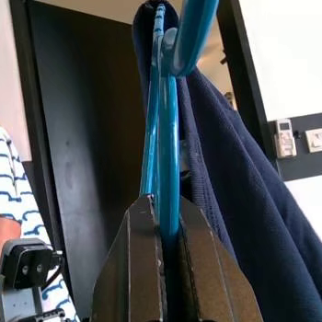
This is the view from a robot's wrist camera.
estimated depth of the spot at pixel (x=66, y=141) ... 126 cm.
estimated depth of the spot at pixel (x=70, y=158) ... 124 cm.
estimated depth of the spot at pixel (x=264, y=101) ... 131 cm.
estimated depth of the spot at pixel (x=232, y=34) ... 135 cm.
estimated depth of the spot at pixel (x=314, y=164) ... 132 cm.
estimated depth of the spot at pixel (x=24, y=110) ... 120 cm.
